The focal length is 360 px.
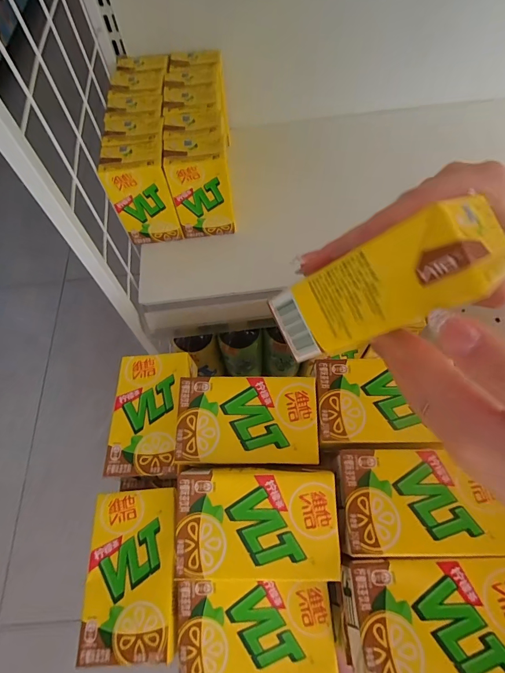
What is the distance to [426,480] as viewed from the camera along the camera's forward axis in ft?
0.810

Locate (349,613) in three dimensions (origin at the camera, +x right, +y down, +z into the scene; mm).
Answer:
(63, 181, 237)

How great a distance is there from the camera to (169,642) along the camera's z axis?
0.241m

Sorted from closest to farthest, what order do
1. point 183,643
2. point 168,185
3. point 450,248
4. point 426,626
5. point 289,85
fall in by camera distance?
point 450,248 → point 426,626 → point 183,643 → point 168,185 → point 289,85

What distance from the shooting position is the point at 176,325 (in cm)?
41.9

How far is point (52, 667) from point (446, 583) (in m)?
0.916

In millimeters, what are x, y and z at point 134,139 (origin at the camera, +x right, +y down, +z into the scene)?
(-124, -207, 371)

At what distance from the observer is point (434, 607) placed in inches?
8.43

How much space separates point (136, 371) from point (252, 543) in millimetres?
176

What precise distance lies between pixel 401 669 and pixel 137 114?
1.697 feet

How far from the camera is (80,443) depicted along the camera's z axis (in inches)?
32.49

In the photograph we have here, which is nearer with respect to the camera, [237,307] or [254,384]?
[254,384]

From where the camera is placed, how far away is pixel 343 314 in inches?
7.09

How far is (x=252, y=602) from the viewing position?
25.2cm

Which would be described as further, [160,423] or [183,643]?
[160,423]

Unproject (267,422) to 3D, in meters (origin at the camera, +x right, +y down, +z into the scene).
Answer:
(0.011, 0.064, 0.269)

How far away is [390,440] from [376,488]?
36mm

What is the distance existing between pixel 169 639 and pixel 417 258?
28.1 cm

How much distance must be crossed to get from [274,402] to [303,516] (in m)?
0.079

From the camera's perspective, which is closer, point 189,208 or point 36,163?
point 36,163

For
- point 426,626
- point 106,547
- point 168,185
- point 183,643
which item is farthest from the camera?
point 168,185

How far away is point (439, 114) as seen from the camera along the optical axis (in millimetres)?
578

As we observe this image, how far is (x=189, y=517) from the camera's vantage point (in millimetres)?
240
